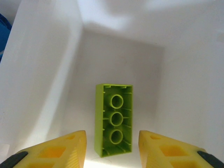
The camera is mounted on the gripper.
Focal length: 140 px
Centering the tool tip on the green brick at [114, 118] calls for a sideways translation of 0.002 metres right.
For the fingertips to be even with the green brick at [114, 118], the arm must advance 0.036 metres.
